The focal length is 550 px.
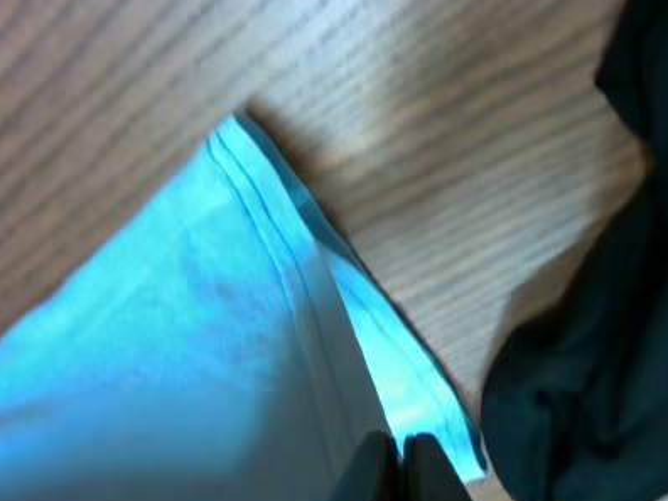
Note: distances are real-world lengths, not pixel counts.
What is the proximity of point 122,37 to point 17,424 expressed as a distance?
0.201 meters

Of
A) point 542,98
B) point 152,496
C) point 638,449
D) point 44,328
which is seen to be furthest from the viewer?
point 152,496

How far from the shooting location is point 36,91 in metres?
0.218

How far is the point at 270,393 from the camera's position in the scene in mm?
254

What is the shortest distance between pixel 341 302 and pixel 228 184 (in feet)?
0.212

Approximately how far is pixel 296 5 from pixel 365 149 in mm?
55

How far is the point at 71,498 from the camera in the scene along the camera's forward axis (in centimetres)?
29.9

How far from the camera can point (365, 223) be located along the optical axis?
0.223 m

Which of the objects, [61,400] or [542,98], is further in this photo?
[61,400]

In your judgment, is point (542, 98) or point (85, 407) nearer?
point (542, 98)

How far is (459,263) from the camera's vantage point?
226mm

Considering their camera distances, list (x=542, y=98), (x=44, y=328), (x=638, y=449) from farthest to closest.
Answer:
1. (x=44, y=328)
2. (x=638, y=449)
3. (x=542, y=98)

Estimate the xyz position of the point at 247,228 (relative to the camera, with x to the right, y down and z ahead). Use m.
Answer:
(-0.034, -0.009, 0.227)

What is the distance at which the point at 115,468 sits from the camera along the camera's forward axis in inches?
11.32

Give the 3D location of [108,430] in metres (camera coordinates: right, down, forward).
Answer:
(-0.110, 0.089, 0.281)

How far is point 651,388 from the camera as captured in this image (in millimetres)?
196

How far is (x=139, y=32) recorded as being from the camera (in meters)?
0.203

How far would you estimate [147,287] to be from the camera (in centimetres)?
24.7

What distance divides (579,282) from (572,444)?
76mm

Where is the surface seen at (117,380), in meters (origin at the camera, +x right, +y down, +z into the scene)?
(-0.101, 0.061, 0.269)

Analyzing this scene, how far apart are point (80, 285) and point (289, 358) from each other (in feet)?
0.317

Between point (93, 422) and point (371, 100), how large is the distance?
0.207 metres

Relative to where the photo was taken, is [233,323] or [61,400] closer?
[233,323]
